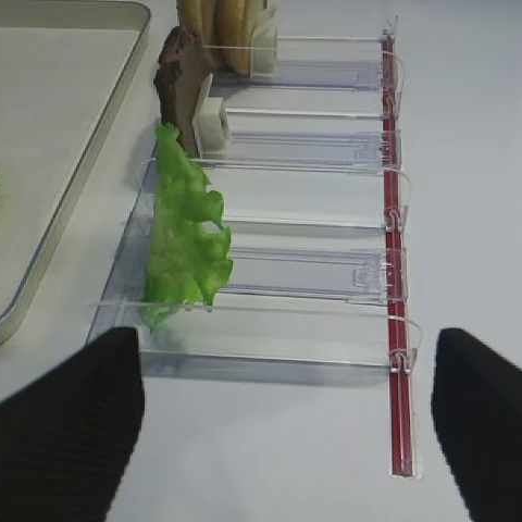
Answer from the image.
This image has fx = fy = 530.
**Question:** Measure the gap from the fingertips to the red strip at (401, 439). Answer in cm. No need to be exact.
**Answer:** ~19 centimetres

